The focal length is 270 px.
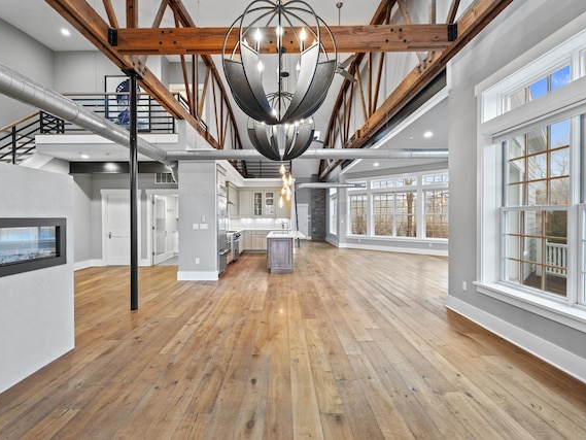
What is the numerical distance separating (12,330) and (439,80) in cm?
577

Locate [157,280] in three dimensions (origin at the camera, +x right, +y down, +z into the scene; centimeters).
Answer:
(-291, 130, 558)

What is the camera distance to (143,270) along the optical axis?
262 inches

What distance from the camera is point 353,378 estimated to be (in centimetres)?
220

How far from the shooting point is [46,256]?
243cm

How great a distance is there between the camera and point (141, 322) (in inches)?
132

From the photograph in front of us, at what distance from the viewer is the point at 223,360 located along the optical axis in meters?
2.46

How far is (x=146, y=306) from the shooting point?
395 cm

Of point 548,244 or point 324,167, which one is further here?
point 324,167

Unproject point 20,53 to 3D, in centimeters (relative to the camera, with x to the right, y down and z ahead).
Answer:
(-654, -399, 612)

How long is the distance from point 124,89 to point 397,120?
7197mm

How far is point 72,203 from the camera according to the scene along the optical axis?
264 centimetres

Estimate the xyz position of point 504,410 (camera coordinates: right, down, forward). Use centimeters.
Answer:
(143, 129, 188)

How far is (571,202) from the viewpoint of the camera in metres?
2.43

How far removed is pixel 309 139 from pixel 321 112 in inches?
297

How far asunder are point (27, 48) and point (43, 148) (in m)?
3.15

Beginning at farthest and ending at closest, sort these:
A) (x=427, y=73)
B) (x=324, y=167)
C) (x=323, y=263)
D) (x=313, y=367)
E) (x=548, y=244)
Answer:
1. (x=324, y=167)
2. (x=323, y=263)
3. (x=427, y=73)
4. (x=548, y=244)
5. (x=313, y=367)

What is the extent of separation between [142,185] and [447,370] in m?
7.61

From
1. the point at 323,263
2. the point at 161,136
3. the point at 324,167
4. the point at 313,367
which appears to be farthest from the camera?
the point at 324,167

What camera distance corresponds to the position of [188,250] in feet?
18.8

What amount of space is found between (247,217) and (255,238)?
118cm

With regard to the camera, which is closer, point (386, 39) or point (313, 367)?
point (313, 367)

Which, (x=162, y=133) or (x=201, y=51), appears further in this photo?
(x=162, y=133)
